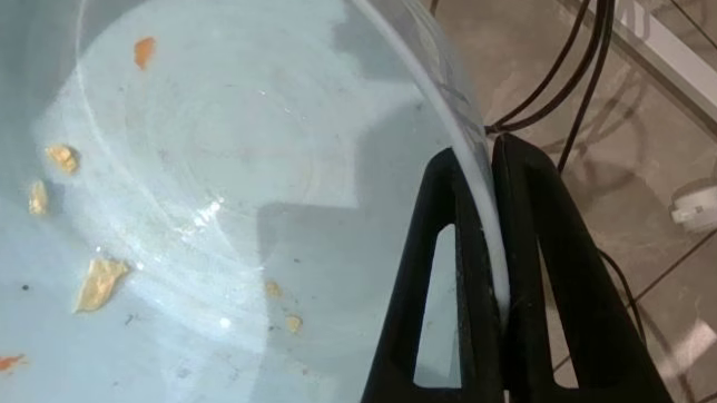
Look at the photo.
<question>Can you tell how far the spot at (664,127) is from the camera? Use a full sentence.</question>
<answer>Relative to the camera, the spot at (664,127) sits at a depth of 64.4 centimeters.</answer>
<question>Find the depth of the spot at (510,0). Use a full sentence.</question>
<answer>The z-distance from the camera to the spot at (510,0) is 68.3 centimeters.</answer>
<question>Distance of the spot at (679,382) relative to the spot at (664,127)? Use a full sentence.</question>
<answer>The direct distance between the spot at (664,127) and the spot at (679,382) works out to 23.2 centimeters.</answer>
